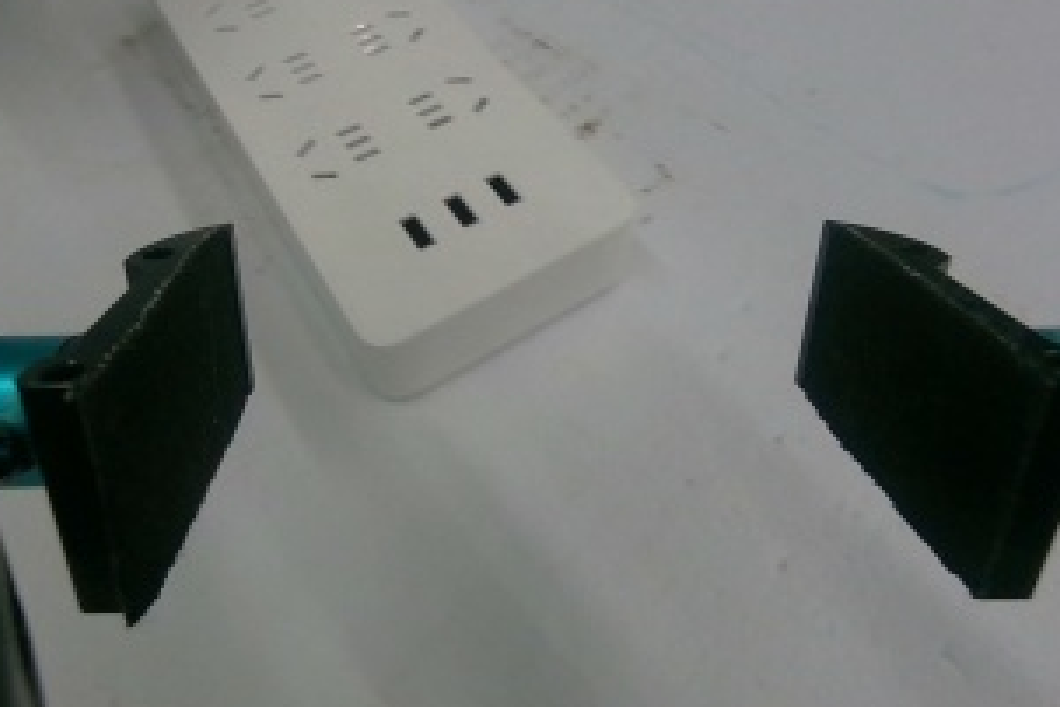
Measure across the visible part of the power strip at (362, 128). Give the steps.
Real size: about 8.7 cm
Edge pixels: (259, 186), (491, 56)
Apparent size = sqrt((491 - 259)^2 + (186 - 56)^2) = 266 px
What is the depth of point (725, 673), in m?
0.172
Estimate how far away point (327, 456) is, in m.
0.208
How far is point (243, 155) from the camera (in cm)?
24.4
